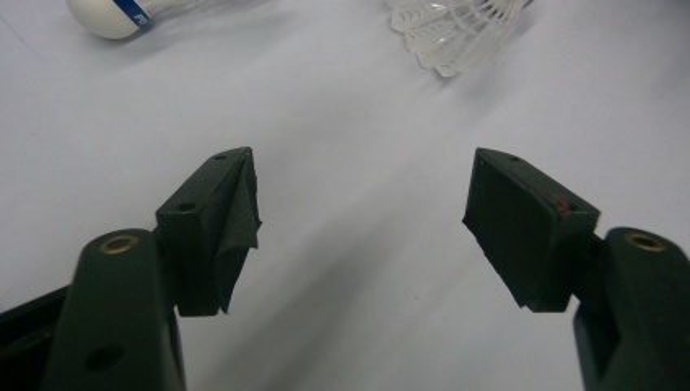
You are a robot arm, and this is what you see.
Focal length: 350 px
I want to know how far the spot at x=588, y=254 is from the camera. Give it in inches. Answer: 3.0
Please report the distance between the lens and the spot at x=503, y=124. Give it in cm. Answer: 16.7
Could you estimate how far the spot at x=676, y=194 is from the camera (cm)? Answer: 16.9
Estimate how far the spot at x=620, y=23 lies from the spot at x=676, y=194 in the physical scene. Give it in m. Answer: 0.105
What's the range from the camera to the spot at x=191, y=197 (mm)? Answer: 76
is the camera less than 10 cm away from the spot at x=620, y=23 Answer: Nope.
